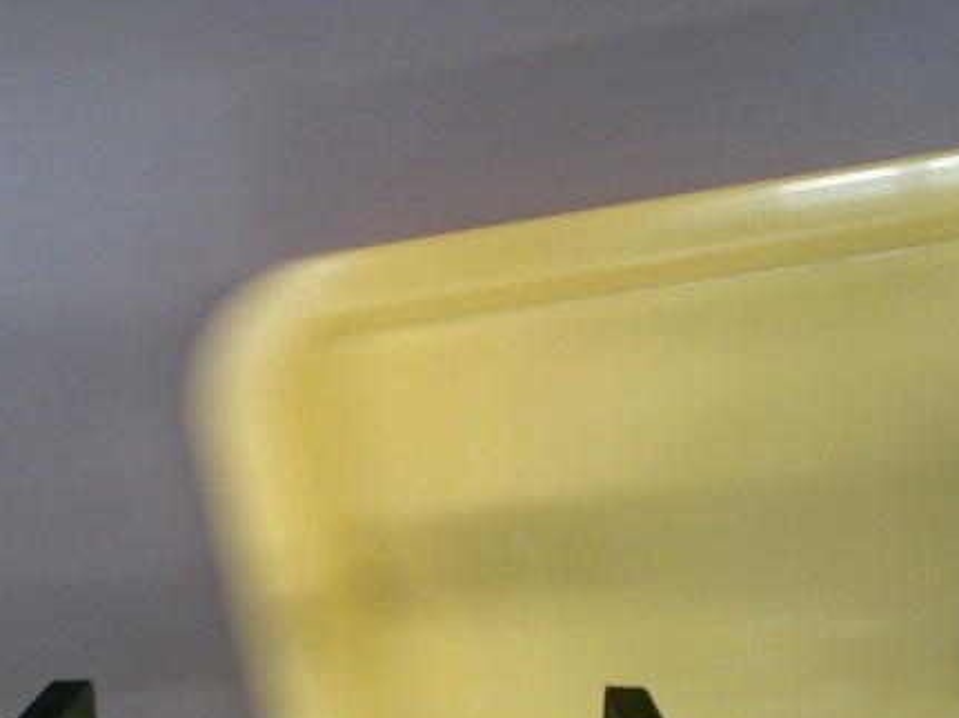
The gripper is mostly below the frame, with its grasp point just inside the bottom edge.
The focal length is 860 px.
**How far must the arm move sideways so the gripper is aligned with the yellow tray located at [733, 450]?**
0.101 m right

**What depth does the camera see the yellow tray at?**
~0.241 m

